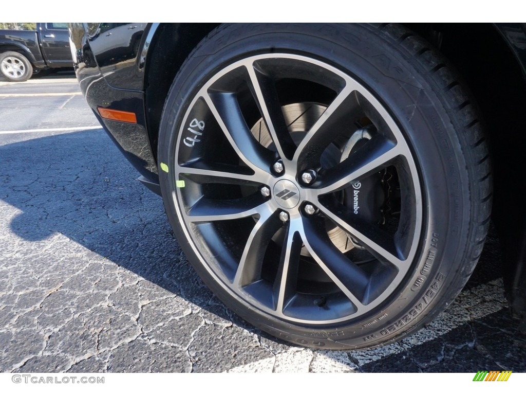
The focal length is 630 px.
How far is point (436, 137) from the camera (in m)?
0.990
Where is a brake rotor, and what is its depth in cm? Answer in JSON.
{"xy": [298, 132], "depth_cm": 126.5}
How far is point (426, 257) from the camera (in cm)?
104.4
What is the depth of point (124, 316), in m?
1.360
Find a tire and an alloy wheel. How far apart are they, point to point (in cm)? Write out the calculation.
Tire: at (326, 179), depth ≈ 112.8 cm
Alloy wheel: at (297, 190), depth ≈ 115.6 cm
Difference in the image plane ≈ 5.4 cm
Depth difference = 115.6 - 112.8 = 2.8 cm
Distance = sqrt(difference in the image plane^2 + depth difference^2) = sqrt(5.4^2 + 2.8^2) = 6.1 cm
